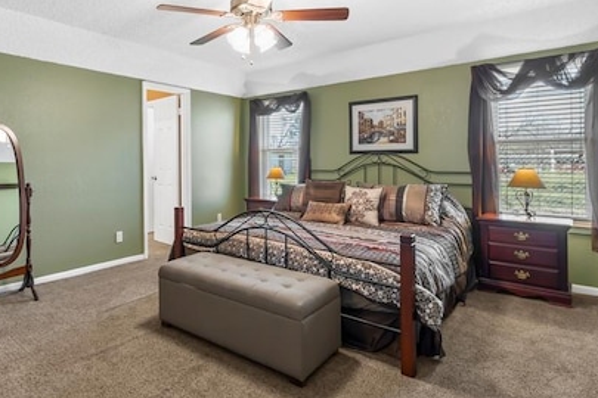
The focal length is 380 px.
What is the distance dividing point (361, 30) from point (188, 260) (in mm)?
3148

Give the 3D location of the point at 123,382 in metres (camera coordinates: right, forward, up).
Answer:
(-1.04, 2.22, -1.07)

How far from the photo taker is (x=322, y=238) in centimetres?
331

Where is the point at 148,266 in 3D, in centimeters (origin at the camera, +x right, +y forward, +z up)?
(-188, 459, -82)

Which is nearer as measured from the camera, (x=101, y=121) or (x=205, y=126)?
(x=101, y=121)

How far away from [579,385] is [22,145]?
4.77m

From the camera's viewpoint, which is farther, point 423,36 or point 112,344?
point 423,36

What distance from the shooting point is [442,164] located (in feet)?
15.3

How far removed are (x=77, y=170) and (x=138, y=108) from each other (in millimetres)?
1104

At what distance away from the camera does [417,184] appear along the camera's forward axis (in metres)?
4.39

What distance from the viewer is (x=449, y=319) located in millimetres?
3382

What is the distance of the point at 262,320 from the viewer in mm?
2367

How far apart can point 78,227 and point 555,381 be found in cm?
431

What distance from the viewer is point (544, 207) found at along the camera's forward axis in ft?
14.2

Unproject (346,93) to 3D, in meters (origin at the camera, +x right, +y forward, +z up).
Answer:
(0.60, 5.17, 1.44)

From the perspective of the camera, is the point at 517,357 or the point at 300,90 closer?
the point at 517,357

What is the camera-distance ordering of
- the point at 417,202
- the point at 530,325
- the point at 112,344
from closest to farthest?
the point at 112,344, the point at 530,325, the point at 417,202

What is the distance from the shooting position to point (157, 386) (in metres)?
2.21

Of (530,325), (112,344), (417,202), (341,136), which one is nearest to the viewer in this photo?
(112,344)

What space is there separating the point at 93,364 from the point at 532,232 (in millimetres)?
3770

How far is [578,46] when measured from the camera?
12.8 feet

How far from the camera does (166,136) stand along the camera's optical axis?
561 centimetres

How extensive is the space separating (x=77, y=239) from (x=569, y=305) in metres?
4.82
